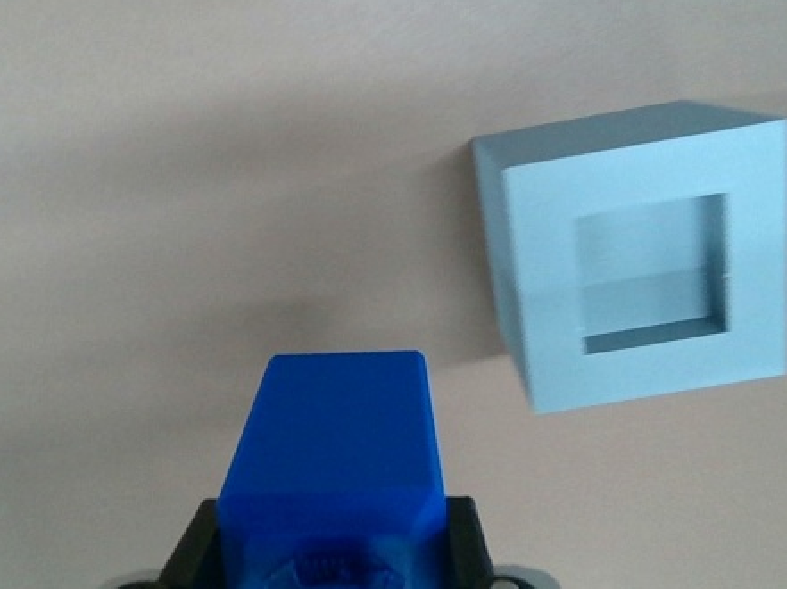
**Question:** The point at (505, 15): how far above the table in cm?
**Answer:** 0.0 centimetres

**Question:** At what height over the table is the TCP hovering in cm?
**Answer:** 16.8 centimetres

